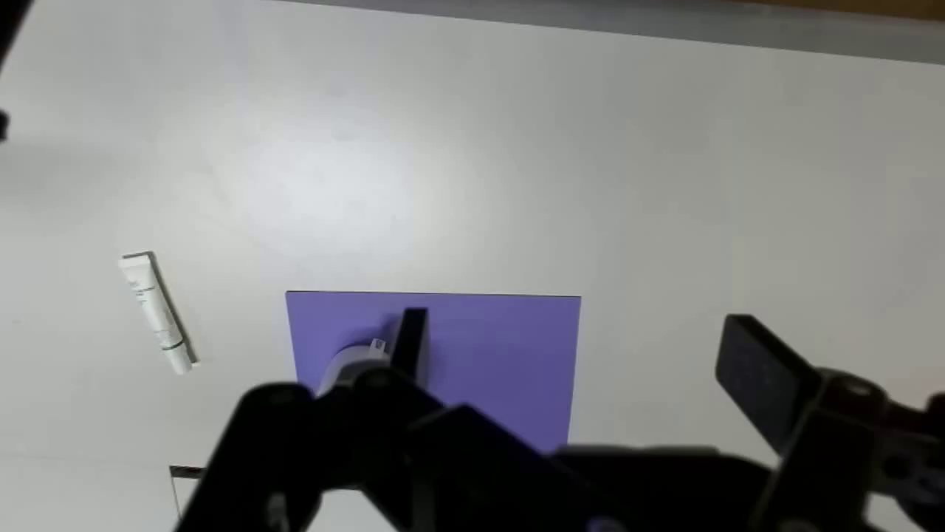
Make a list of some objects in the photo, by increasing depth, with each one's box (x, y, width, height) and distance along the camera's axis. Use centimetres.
1. white tube: [119, 253, 73, 122]; 57.5 cm
2. purple rectangular mat: [286, 291, 294, 160]; 63.1 cm

